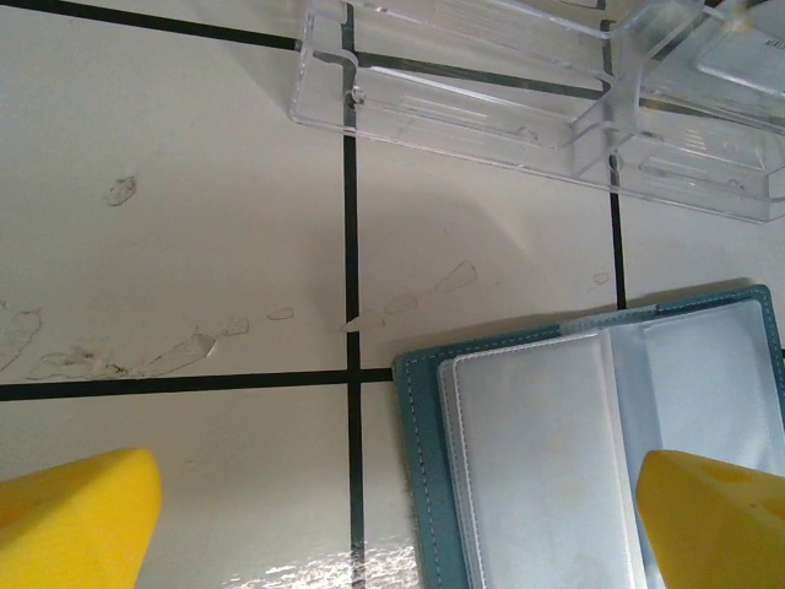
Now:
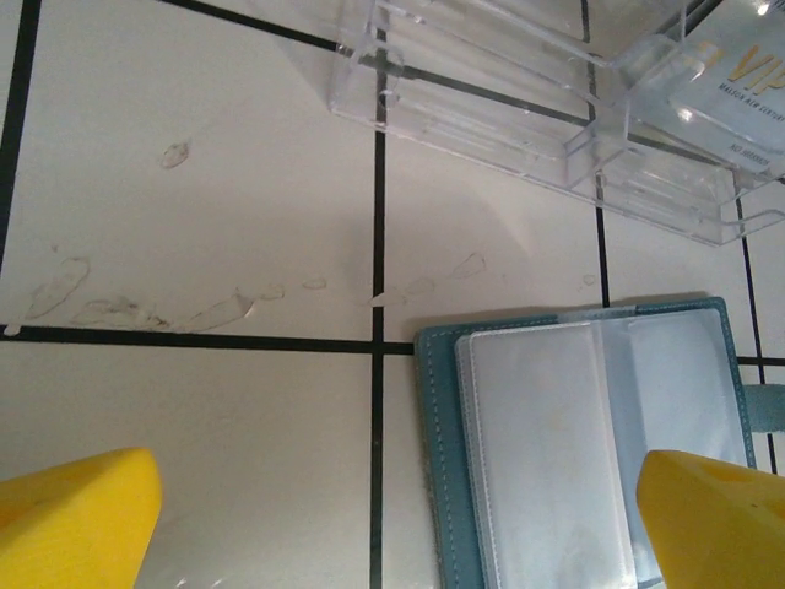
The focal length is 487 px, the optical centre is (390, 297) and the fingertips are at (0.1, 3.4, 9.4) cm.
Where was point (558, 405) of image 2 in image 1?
[558, 427]
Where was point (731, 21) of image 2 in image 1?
out of view
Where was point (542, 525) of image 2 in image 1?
[539, 556]
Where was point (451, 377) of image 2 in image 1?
[434, 404]
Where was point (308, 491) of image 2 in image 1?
[284, 531]
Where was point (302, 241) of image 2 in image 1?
[265, 268]
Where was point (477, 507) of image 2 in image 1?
[465, 538]
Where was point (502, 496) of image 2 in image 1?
[492, 527]
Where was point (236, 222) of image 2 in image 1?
[192, 256]
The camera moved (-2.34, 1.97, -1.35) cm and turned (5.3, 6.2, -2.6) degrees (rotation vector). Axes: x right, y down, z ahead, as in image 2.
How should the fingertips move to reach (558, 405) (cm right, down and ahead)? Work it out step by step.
In image 1: (558, 427)
Lens distortion: small
Corrected for the turn = (558, 427) rotated by (-5.3, -6.2, 2.6) degrees = (498, 478)
Shift in y = 478 - 405 = 73 px
Pixels from centre = 478 - 297 = 181 px
Depth = (focal length * move down - pixels from centre * move ahead) / shift = (487 * 1.97 - 181 * (-1.35)) / 73 = (959.39 - (-244.35)) / 73 = 1203.74 / 73 = 16.5 cm
Right of the camera = (x - centre x) * depth / focal length = (558 - 390) * 16.5 / 487 = 5.7 cm
Down from the camera = (y - centre y) * depth / focal length = (405 - 297) * 16.5 / 487 = 3.7 cm
From the fingertips = (right, down, depth) - fingertips = (5.7, 3.7, 16.5) - (0.1, 3.4, 9.4) = (5.6, 0.3, 7.1) cm
If I closed now, would that point be between the fingertips? no
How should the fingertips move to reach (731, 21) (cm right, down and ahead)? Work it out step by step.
In image 1: out of view, so can't triangulate
Estimated depth: about 15.3 cm
Right of the camera: about 10.9 cm
Down from the camera: about -8.8 cm
From the fingertips = (right, down, depth) - fingertips = (10.9, -8.8, 15.3) - (0.1, 3.4, 9.4) = (10.8, -12.2, 5.9) cm
If I closed now, would that point be between the fingertips? no
